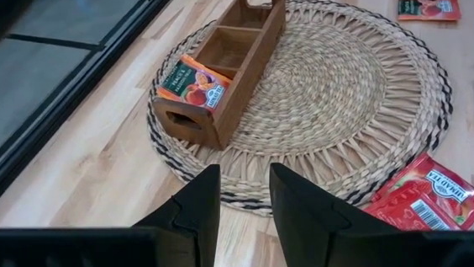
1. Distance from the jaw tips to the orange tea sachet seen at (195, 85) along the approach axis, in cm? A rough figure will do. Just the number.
21
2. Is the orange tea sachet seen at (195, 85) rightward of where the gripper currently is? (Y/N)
N
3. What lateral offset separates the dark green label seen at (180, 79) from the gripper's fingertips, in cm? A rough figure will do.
left: 6
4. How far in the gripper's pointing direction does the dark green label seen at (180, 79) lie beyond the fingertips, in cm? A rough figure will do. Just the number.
21
